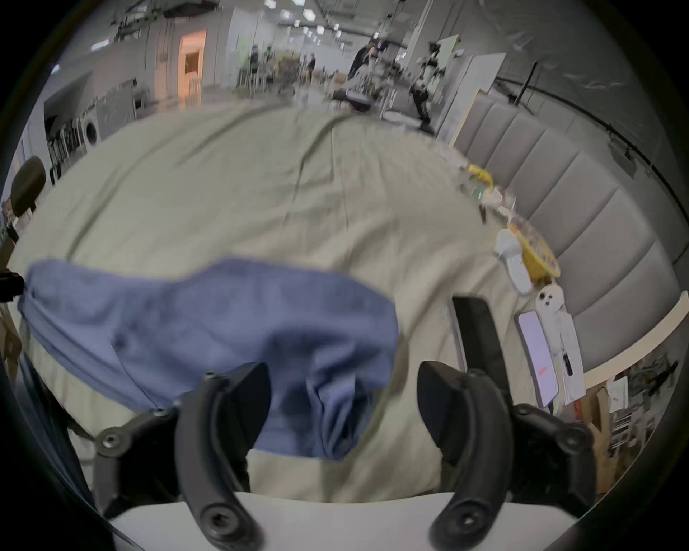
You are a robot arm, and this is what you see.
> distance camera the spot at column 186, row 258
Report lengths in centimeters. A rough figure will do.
Approximately 18 cm
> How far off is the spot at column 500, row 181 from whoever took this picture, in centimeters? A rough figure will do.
Approximately 55 cm
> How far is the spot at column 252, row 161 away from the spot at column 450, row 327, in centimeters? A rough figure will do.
Approximately 41 cm
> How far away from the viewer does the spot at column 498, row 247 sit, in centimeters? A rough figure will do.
Approximately 33 cm
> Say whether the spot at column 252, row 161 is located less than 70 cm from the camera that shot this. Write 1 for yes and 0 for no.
1
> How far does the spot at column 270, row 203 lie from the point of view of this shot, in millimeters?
Approximately 257 mm
